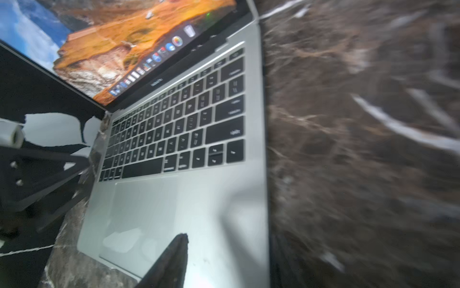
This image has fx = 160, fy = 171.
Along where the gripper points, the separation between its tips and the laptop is 156 mm.
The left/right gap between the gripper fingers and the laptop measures 80 mm to the left.
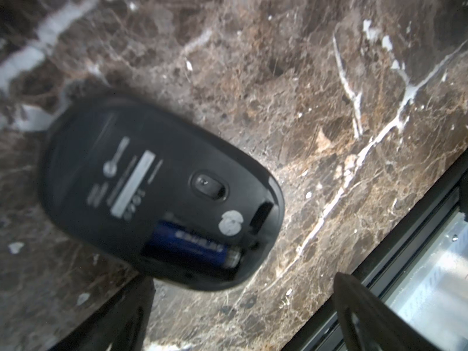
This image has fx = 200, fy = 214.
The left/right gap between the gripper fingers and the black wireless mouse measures 34 mm to the left.
